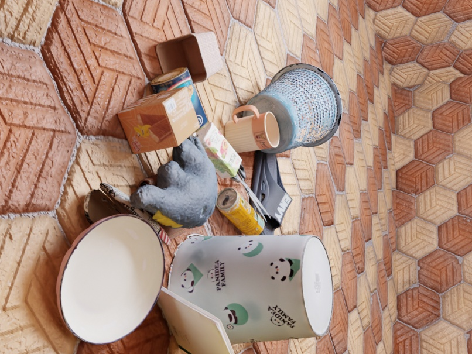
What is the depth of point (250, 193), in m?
1.229
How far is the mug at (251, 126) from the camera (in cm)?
124.5
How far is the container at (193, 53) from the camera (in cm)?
106.0
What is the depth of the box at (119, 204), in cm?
84.0
